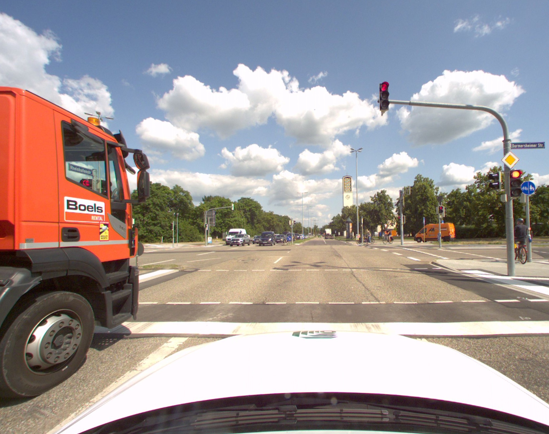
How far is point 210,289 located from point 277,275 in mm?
2626

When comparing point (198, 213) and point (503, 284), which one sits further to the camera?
point (198, 213)

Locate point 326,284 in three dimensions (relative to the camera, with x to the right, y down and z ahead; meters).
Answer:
(1.51, 1.89, 7.43)

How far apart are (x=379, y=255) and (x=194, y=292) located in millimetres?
11089

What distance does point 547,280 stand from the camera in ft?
20.8

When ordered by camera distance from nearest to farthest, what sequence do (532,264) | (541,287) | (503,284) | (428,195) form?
(541,287), (503,284), (532,264), (428,195)

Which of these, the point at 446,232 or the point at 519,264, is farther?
the point at 446,232

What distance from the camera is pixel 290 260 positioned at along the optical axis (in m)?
13.5

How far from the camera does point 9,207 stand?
2770 mm

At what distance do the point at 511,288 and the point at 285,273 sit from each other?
6548 mm

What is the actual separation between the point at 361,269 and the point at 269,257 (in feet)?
21.7

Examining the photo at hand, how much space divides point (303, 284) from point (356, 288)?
163cm

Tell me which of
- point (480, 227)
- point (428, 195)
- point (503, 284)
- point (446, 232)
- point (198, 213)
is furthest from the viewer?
point (198, 213)

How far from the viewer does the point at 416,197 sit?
167 ft

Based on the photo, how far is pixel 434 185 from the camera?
52.2m

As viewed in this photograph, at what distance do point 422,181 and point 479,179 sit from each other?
60.0 ft

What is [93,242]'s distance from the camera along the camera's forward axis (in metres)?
3.51

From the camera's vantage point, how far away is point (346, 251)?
18438 millimetres

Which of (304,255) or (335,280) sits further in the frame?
(304,255)

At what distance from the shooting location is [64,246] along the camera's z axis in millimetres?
3194

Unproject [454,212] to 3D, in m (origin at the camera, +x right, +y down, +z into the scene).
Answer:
(33.06, -0.80, 45.55)

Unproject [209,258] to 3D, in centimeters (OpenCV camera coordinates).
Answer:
(-361, 239, 1599)

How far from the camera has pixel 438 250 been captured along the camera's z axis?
16.7 m
